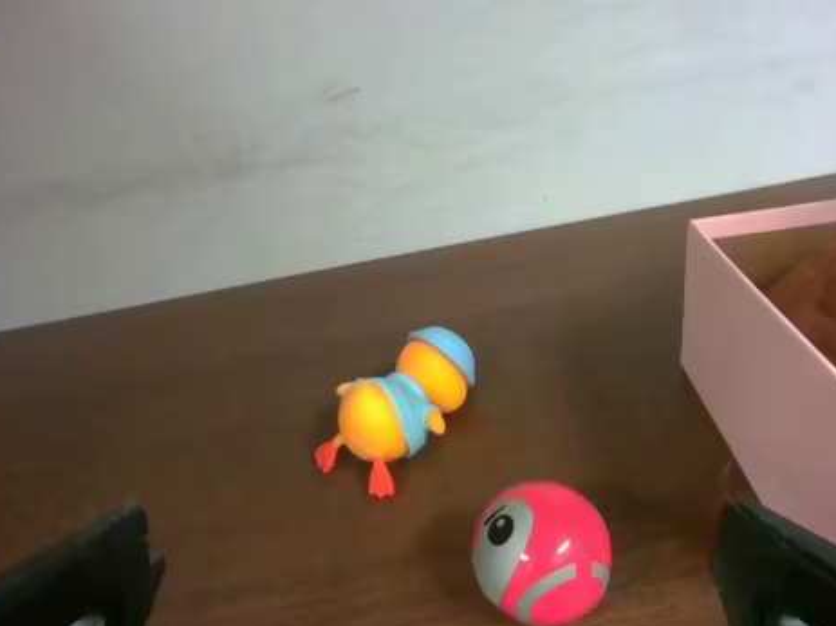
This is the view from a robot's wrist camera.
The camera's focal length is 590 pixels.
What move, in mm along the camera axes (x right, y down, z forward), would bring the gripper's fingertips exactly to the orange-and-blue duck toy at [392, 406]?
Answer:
(-27, 12, 240)
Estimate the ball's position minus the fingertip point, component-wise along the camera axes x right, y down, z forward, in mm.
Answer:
(39, 51, 130)
